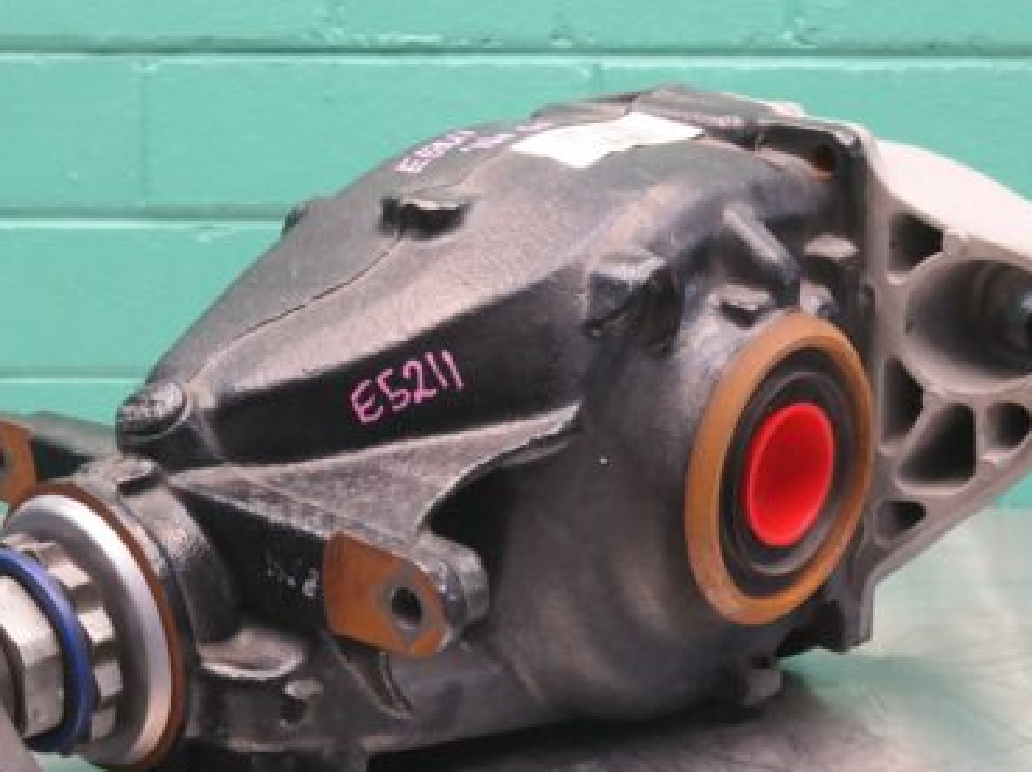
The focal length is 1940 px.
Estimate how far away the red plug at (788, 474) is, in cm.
70.3
